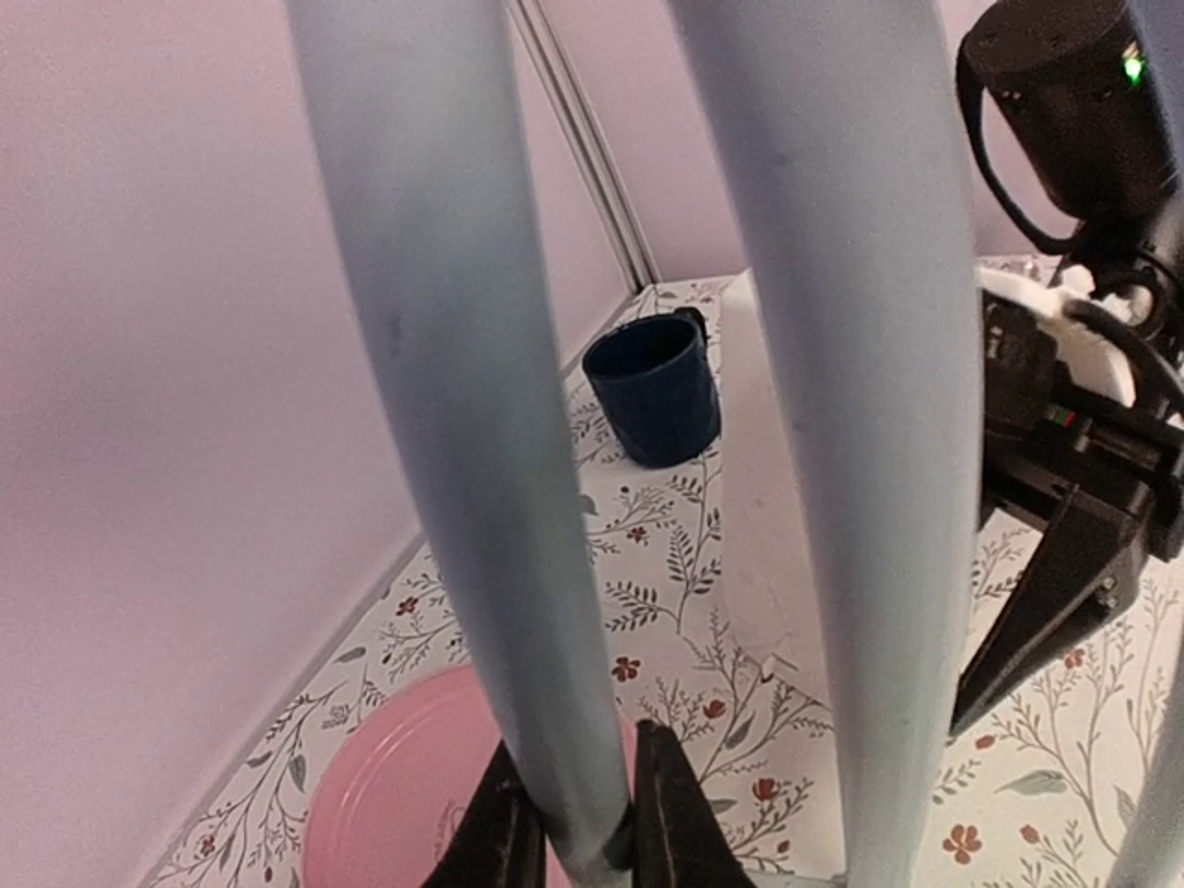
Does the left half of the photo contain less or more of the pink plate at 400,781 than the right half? more
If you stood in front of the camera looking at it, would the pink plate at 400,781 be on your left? no
